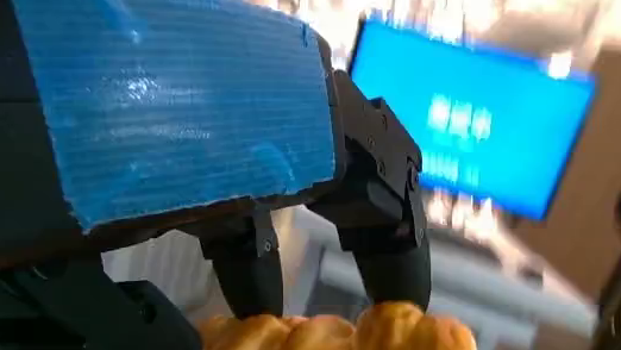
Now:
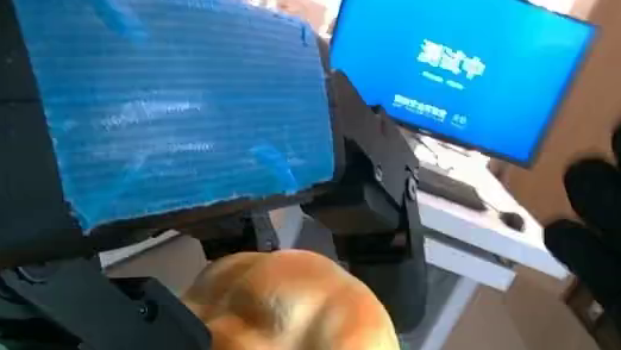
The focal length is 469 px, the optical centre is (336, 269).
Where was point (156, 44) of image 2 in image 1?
on the gripper
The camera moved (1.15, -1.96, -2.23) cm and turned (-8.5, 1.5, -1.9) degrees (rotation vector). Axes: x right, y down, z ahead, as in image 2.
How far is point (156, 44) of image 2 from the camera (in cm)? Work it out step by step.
Same point in image 1: it moves with the camera, so can't triangulate
Depth ≈ 5.9 cm
